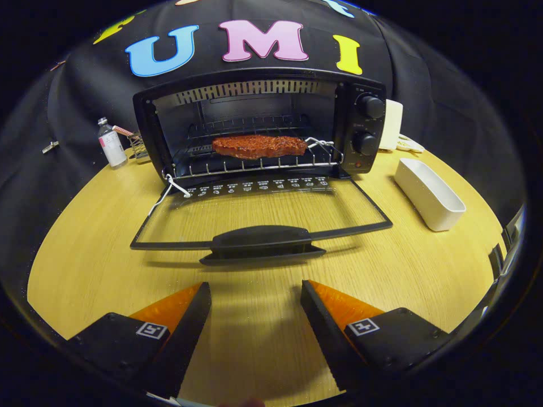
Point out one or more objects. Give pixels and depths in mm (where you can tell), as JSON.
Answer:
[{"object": "desk", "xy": [394, 265], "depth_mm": 157}, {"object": "toaster oven", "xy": [258, 127]}]

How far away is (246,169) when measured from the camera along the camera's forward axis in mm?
263

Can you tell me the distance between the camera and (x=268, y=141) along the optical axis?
9.39 inches

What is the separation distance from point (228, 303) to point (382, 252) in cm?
16.9

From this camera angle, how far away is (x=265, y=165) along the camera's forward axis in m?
0.27

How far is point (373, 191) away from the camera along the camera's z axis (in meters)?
0.27

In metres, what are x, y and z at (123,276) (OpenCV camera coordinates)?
(-0.169, 0.096, 0.145)

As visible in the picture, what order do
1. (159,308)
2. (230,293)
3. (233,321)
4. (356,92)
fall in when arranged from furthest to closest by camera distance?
(356,92)
(230,293)
(233,321)
(159,308)

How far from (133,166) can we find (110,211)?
23.2cm

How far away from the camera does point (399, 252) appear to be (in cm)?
17.0

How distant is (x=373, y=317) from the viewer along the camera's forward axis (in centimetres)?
6.9

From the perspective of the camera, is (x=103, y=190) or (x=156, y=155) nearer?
(x=156, y=155)

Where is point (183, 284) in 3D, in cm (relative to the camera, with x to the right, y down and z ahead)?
(-8.4, 9.0, 14.8)

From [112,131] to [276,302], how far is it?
613mm

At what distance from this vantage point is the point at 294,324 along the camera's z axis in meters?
0.12

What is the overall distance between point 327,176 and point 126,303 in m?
0.34

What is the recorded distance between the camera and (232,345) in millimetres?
102

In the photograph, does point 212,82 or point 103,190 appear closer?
point 212,82
